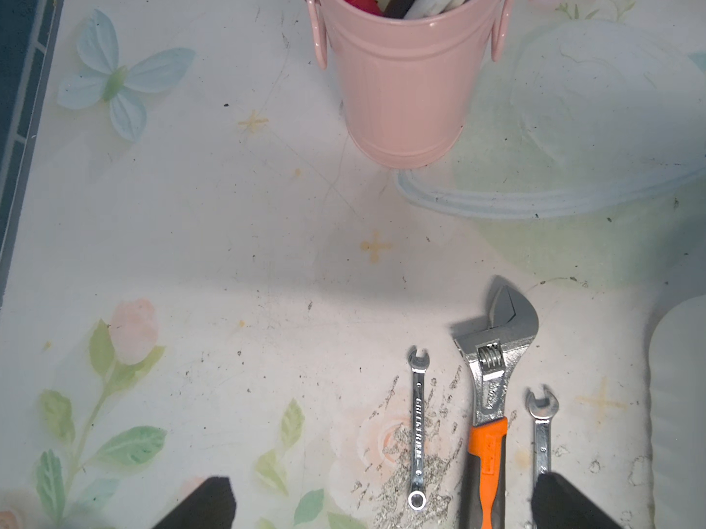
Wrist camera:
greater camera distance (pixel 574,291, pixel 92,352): pixel 92,352
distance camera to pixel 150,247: 276 millimetres
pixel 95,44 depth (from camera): 320 millimetres
